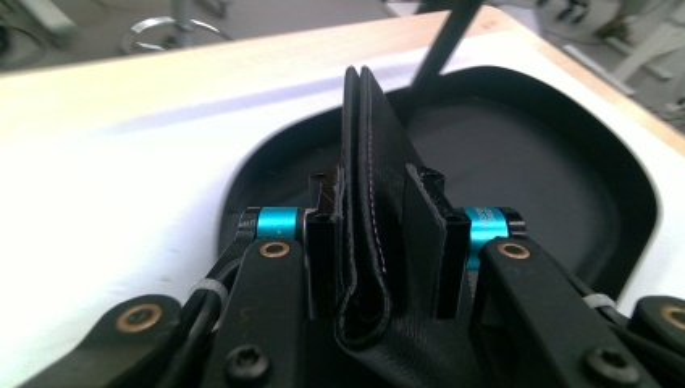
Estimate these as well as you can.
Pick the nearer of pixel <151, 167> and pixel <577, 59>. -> pixel <151, 167>
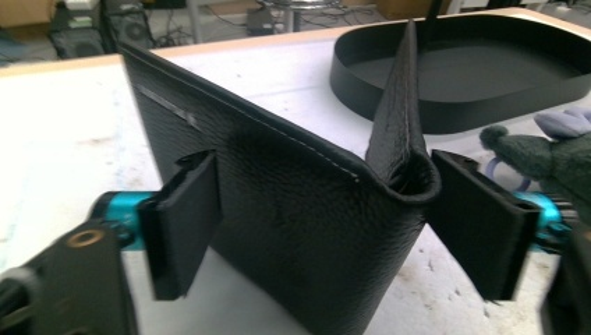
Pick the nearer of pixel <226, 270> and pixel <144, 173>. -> pixel <226, 270>
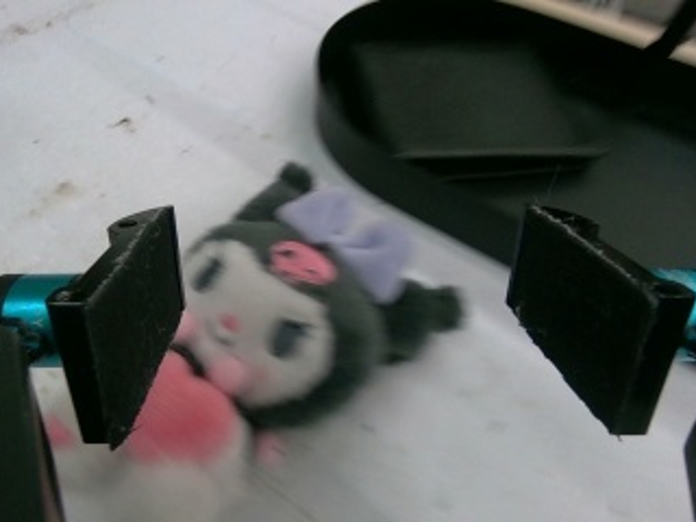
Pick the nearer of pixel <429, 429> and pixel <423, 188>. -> pixel <429, 429>
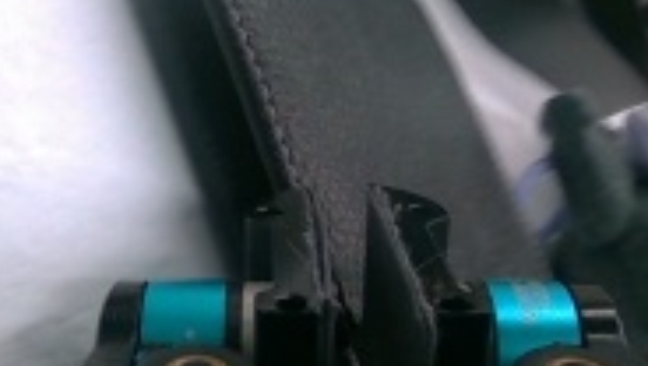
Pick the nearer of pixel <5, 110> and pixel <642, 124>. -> pixel <5, 110>
